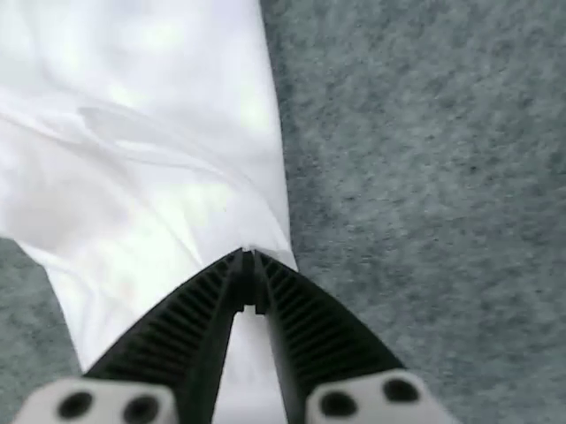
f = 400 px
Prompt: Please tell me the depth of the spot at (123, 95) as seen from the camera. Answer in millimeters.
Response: About 128 mm.

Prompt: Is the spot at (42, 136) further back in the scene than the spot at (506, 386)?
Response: No.

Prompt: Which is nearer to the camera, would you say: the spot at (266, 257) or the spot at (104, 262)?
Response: The spot at (266, 257).

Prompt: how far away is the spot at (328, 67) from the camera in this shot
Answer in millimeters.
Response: About 132 mm.

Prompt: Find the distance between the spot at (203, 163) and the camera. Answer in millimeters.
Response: About 134 mm.

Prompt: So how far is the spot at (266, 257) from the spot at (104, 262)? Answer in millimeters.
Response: About 66 mm.

